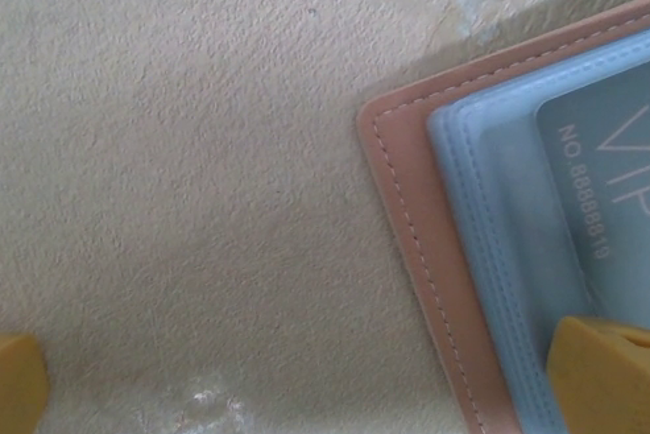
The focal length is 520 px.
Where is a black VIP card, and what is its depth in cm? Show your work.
Location: (628, 137)
Edge pixels: (624, 71), (624, 304)
Apparent size = 304 - 71 = 233 px
Actual size ~ 4.2 cm
Distance from the camera = focal length * actual size / apparent size = 520 * 4.2 / 233 = 9.4 cm
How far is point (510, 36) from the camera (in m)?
0.10
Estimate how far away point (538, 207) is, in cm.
8.9
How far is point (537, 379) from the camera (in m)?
0.10
